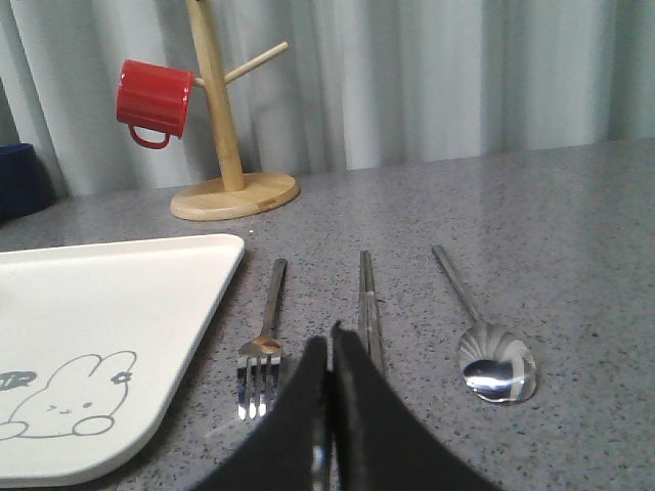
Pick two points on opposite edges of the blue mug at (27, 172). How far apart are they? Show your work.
Real size: about 8.7 cm
Edge pixels: (27, 143), (27, 214)
Apparent size = 214 - 143 = 71 px
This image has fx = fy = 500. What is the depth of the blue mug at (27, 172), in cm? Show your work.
Distance from the camera = focal length * real size / apparent size = 500 * 8.7 / 71 = 61.3 cm
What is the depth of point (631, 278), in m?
0.330
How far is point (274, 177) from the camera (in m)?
0.627
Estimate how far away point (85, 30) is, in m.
0.639
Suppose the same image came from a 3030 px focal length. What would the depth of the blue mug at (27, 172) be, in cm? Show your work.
Distance from the camera = focal length * real size / apparent size = 3030 * 8.7 / 71 = 371.3 cm
